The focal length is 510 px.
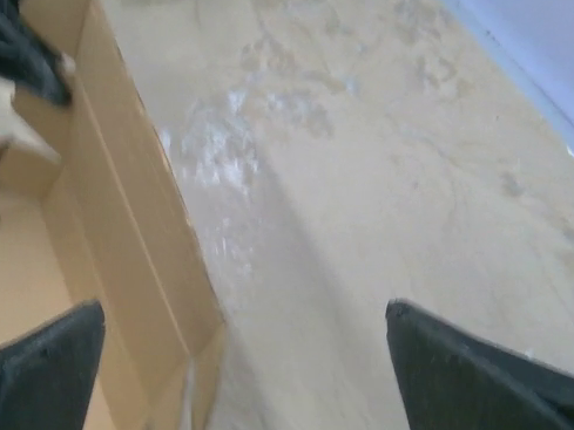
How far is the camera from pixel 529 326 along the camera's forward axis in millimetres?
366

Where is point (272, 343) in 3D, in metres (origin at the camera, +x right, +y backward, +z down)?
(-0.010, -0.346, 0.087)

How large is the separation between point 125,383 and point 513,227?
1.000 feet

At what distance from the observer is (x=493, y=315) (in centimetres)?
36.8

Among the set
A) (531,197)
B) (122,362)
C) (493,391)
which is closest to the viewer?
(493,391)

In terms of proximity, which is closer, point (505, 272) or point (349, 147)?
point (505, 272)

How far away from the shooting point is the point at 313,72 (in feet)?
1.532

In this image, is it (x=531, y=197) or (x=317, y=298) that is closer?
(x=317, y=298)

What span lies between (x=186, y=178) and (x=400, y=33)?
25.8 centimetres

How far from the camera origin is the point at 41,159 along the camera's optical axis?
13.76 inches

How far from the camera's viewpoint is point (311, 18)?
500 mm

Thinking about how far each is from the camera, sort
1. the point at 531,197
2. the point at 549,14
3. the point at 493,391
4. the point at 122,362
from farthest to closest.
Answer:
1. the point at 549,14
2. the point at 531,197
3. the point at 122,362
4. the point at 493,391

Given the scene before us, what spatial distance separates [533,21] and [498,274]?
25.3 cm

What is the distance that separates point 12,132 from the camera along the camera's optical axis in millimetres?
412

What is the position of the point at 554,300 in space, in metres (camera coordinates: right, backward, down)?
(0.191, -0.377, 0.061)

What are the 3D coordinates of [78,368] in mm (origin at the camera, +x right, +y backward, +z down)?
(-52, -122, 38)

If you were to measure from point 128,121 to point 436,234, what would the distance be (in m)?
0.255

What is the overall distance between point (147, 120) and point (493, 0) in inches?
16.98

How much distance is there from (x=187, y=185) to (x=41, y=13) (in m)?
0.170

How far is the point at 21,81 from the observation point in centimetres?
28.3

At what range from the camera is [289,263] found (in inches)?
14.77

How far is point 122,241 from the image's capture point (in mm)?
266

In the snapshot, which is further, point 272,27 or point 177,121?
point 272,27
